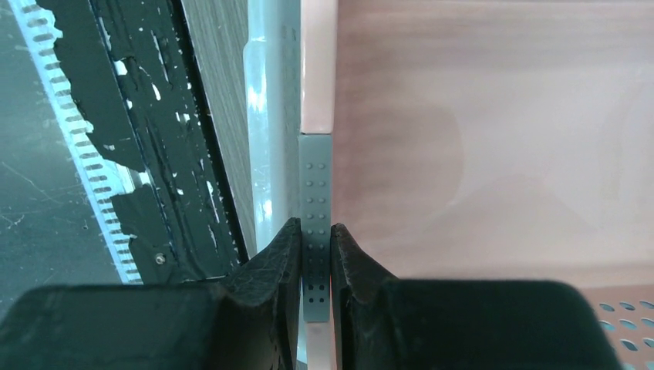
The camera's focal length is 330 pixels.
<question>How far do you reckon the surface at (556, 116) is from the surface at (565, 196)?</question>
<answer>55 mm</answer>
<question>Work out how much farther the surface at (131, 245) lies from the camera than the surface at (565, 196) does.</question>
<answer>107 mm</answer>
<question>What is the depth value of the surface at (556, 116)?</question>
<answer>202 mm</answer>
<question>For the log: distance between the surface at (541, 312) and the surface at (384, 261)?</question>
<answer>216 mm</answer>
<question>Which of the surface at (454, 64) and the surface at (384, 261) is the camera farther from?</question>
<answer>The surface at (384, 261)</answer>
